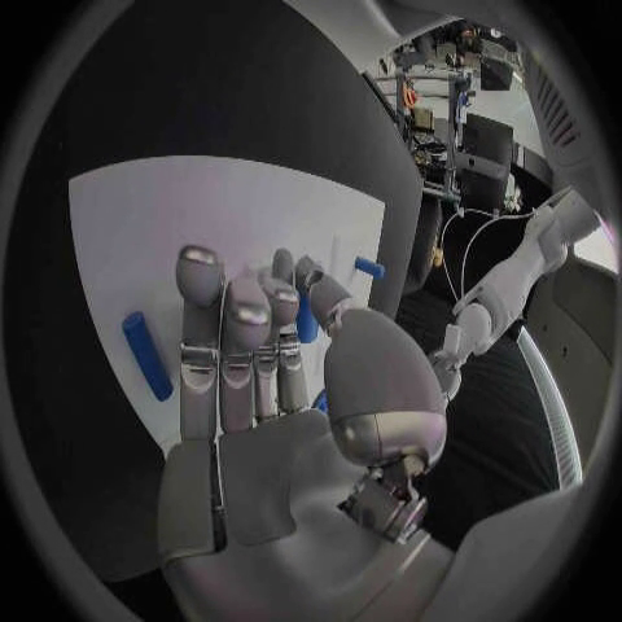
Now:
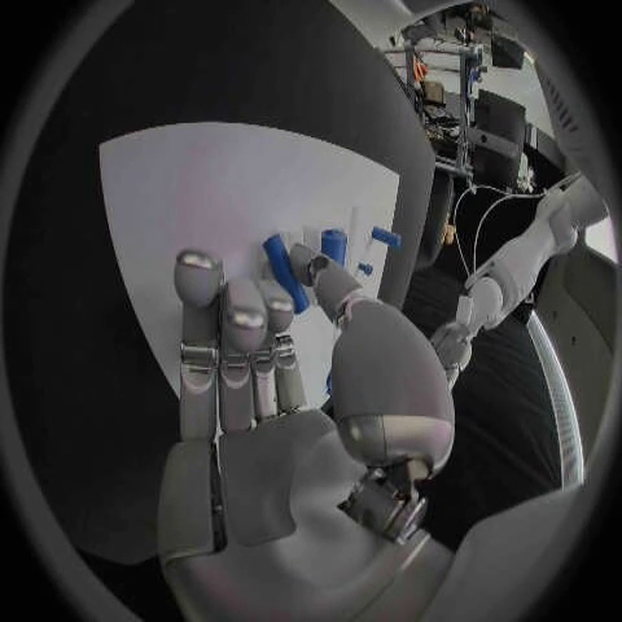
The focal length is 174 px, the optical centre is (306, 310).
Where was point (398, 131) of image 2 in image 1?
[384, 159]
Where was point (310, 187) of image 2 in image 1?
[289, 219]
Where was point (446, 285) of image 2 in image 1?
[435, 307]
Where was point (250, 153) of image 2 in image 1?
[226, 186]
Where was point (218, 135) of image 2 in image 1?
[193, 168]
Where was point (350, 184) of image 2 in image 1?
[332, 215]
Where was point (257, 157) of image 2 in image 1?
[233, 190]
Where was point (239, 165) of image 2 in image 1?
[214, 198]
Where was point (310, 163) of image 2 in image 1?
[289, 195]
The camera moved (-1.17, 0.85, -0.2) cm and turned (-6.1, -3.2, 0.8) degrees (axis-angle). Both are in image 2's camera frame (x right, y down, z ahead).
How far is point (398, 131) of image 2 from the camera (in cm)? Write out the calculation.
Match in image 1: (384, 159)
Lens distortion: too large to triangulate
Depth: about 21.6 cm
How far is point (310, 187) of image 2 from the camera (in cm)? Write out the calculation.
Match in image 1: (289, 219)
Lens distortion: too large to triangulate
Depth: about 14.2 cm
